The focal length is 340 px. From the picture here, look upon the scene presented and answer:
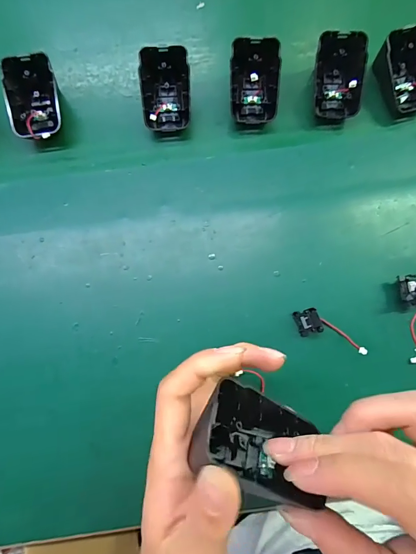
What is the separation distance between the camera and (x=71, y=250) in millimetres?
298

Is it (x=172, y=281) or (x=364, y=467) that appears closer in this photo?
(x=364, y=467)

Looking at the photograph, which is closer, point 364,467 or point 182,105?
point 364,467

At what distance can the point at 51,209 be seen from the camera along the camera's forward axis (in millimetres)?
308

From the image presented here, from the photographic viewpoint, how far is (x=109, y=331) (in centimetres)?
28.9

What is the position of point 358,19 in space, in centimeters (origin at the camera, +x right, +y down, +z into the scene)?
(33.9, -58.1, 77.1)

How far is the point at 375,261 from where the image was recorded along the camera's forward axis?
0.298m

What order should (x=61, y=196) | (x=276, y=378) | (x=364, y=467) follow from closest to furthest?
(x=364, y=467), (x=276, y=378), (x=61, y=196)

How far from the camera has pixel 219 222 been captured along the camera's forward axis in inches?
11.90

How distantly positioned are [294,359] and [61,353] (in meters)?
0.195

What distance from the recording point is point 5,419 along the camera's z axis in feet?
0.934

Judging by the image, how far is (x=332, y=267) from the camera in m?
0.297

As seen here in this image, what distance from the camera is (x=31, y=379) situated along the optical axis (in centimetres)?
28.7

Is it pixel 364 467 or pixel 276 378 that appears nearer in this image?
pixel 364 467

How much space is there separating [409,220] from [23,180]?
352 mm

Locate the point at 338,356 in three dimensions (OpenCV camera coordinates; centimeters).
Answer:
(10.9, 6.6, 28.5)

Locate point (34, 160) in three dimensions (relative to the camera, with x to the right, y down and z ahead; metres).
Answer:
(-0.165, -0.111, 0.325)

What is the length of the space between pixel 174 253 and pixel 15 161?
17.9cm

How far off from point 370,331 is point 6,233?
1.068 ft

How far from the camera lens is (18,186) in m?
0.316

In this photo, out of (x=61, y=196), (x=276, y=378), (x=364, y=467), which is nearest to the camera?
(x=364, y=467)

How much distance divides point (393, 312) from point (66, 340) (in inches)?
10.84

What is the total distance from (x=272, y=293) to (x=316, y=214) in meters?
0.082
